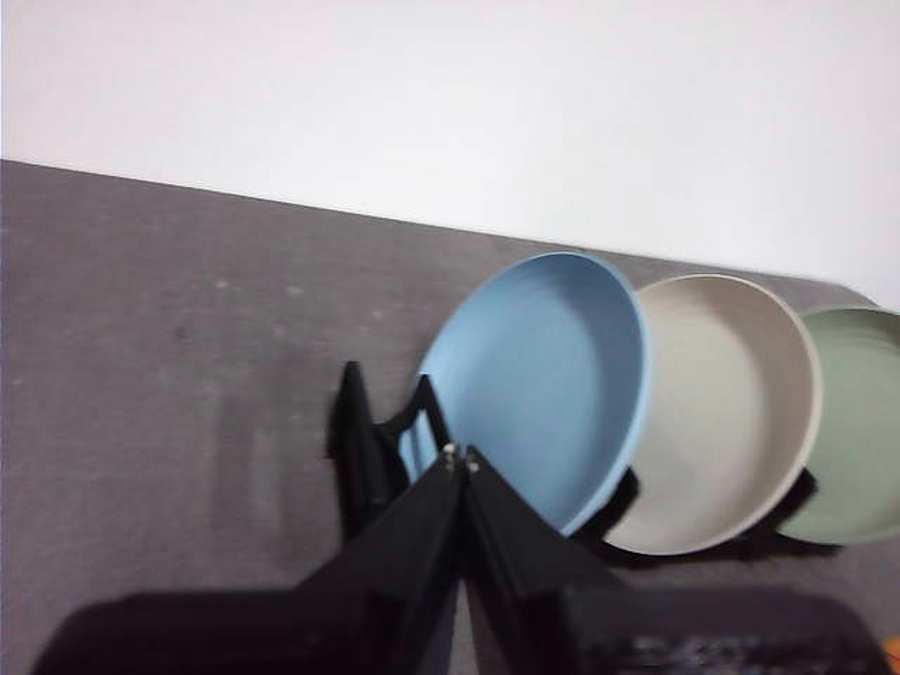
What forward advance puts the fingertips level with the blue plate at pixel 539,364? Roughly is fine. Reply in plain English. To be level with the blue plate at pixel 539,364, the gripper must still advance 0.27 m.
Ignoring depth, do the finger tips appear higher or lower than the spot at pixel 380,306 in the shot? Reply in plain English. In the shot, the finger tips appear lower than the spot at pixel 380,306.
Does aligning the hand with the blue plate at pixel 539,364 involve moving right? yes
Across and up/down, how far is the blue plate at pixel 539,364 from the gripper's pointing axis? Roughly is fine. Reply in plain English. The in-plane displacement from the gripper axis to the blue plate at pixel 539,364 amounts to 0.05 m right and 0.09 m down.
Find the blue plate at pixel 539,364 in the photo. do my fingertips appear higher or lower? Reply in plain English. The fingertips are lower in the photo.
